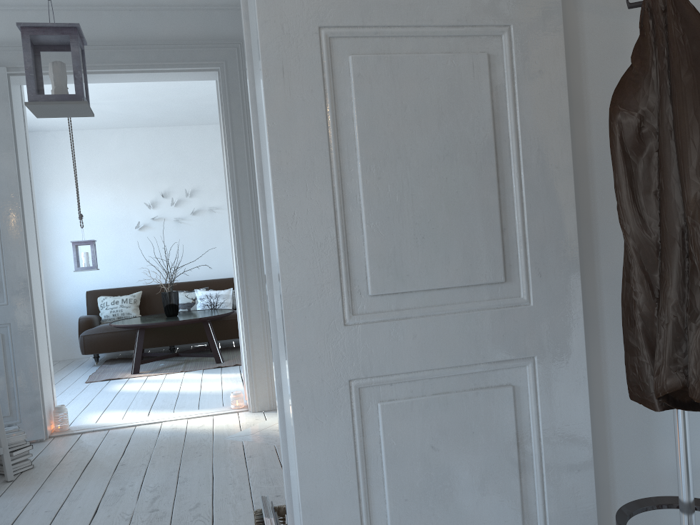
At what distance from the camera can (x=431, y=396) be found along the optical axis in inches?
52.5

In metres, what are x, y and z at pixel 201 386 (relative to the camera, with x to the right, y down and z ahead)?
(-1.27, 1.06, 5.40)

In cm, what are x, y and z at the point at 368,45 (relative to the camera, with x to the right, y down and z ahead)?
(4, -45, 131)

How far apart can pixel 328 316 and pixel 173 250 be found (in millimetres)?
7141

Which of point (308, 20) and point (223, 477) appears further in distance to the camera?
point (223, 477)

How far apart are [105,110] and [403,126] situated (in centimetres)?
650

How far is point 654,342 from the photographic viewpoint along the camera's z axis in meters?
1.11

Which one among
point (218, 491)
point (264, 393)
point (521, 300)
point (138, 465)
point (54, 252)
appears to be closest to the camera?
point (521, 300)

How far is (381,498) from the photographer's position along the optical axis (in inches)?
51.9

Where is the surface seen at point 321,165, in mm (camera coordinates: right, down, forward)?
(-58, -196, 1285)

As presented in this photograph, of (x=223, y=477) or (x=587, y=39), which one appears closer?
(x=587, y=39)

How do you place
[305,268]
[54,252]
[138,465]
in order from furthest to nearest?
1. [54,252]
2. [138,465]
3. [305,268]

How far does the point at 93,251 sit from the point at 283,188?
5.90m

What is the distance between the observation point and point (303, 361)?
128cm

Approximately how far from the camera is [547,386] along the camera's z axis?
1389 millimetres

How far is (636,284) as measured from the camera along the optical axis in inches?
43.6

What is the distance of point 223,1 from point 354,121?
337cm

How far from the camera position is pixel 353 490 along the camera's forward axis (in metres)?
1.30

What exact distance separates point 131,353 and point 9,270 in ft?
13.5

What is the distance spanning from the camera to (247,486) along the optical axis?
9.45 feet

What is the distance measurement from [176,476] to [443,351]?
2.23 metres

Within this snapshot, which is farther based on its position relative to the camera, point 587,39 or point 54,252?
point 54,252

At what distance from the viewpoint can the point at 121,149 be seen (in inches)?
313
